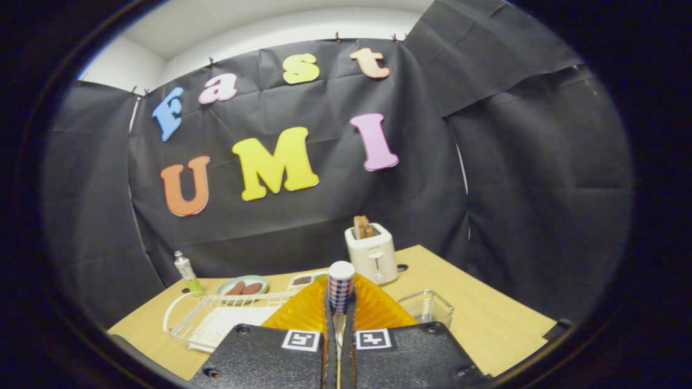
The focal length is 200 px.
> what depth is the cup at pixel 341,285 at
A) 16.7 cm B) 8.3 cm
B) 8.3 cm
> How far away from the viewer does the white dish rack at pixel 211,322 sit?
A) 21.0 cm B) 49.3 cm C) 13.7 cm D) 32.2 cm
D) 32.2 cm
> Check whether the distance from the camera to the toaster at pixel 372,254 is below 30 cm.
A) Yes B) No
B) No
> From where this photo was taken, how far away is the point at 299,153?
A) 82.8 cm B) 151.1 cm C) 45.4 cm
A) 82.8 cm
> Depth estimate for the point at 378,216, please.
A) 187.1 cm B) 87.5 cm C) 40.9 cm
B) 87.5 cm
> From this vantage point, how far off is the point at 175,198?
A) 547.2 cm B) 276.2 cm C) 70.4 cm D) 139.4 cm
C) 70.4 cm
> How far is the point at 325,81 from where the picture was taken?
A) 124.3 cm B) 85.1 cm
B) 85.1 cm
> I want to know how far the toaster at pixel 372,254 is from the cup at pixel 341,285.
A) 74.4 cm B) 45.7 cm
B) 45.7 cm
